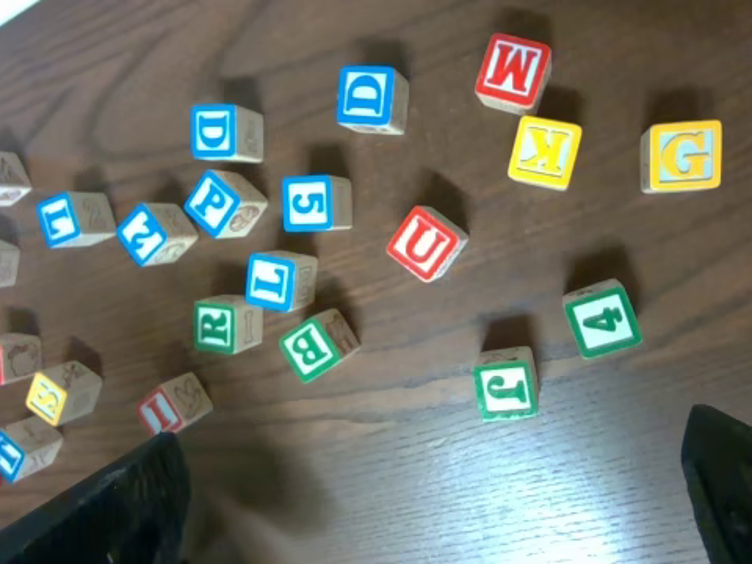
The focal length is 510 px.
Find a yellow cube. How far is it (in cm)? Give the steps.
Pixel: (680, 146)
Opposite edges: (681, 122), (681, 190)
Span in the image = 190 - 122 = 68 px
Real span ≈ 3.0 cm
Distance from the camera = focal length · real span / span in the image = 510 · 3.0 / 68 = 22.5 cm
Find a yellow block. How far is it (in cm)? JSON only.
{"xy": [46, 397], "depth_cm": 35.2}
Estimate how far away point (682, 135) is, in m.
0.229
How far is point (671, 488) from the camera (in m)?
0.277
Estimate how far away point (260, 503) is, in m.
0.350
